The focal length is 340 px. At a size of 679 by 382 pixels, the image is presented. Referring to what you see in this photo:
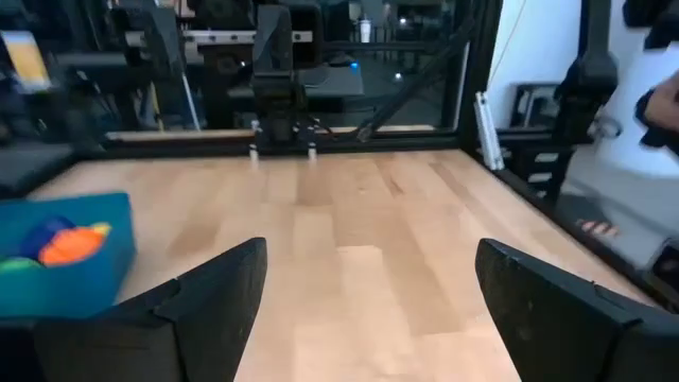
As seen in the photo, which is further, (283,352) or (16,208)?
(16,208)

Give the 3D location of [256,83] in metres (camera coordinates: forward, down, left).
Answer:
(0.593, -0.192, 0.149)

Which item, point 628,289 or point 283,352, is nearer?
point 283,352

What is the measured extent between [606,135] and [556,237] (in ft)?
1.622

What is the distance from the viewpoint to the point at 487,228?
425mm

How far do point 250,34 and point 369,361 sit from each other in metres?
0.314

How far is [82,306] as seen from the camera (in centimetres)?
27.8

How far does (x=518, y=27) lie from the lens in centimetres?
278.8

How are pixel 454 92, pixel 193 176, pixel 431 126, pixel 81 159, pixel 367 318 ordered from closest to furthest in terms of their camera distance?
pixel 367 318
pixel 193 176
pixel 81 159
pixel 454 92
pixel 431 126

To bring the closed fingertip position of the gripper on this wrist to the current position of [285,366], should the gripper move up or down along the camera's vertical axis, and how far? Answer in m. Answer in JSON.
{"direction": "down", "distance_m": 0.108}

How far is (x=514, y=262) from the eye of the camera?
0.285 ft

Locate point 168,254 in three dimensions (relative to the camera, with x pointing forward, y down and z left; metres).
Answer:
(0.374, 0.065, 0.191)

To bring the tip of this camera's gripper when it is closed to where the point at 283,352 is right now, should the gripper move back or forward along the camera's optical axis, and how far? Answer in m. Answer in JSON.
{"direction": "forward", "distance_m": 0.155}

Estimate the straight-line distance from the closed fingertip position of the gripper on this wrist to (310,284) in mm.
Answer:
236

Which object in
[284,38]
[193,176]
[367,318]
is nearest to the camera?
[367,318]

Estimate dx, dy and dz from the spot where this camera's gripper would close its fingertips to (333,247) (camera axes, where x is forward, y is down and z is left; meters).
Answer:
(0.276, 0.041, 0.020)

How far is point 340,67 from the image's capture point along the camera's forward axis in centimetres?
123.6

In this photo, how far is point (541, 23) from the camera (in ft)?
9.303

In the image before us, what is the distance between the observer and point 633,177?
8.322ft

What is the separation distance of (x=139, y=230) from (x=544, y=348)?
1.469 ft

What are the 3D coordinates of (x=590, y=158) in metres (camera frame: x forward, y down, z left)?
(2.896, -0.306, -2.110)

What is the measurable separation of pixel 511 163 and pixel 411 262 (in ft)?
1.473

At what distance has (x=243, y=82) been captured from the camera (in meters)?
0.911

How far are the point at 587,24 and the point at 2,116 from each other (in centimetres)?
349.7

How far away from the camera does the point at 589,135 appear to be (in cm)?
69.7

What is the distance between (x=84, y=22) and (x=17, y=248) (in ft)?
2.806

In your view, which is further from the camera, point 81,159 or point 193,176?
point 81,159
